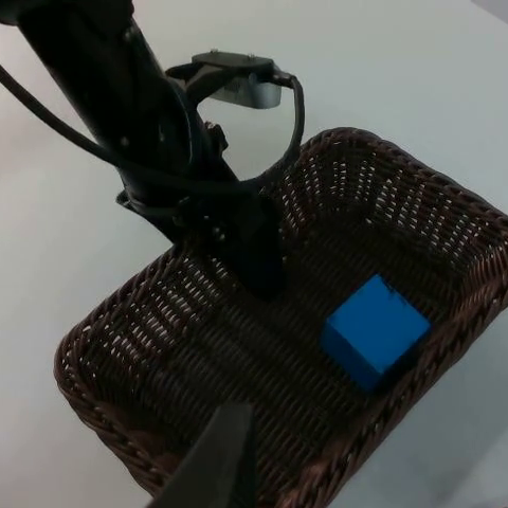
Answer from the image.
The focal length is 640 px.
Swinging the camera right or left: which one points it more away from the small blue block at column 375, row 325? left
To find the small blue block at column 375, row 325 in a copy of this photo flipped top-to-bottom, should you look on the left or right? right
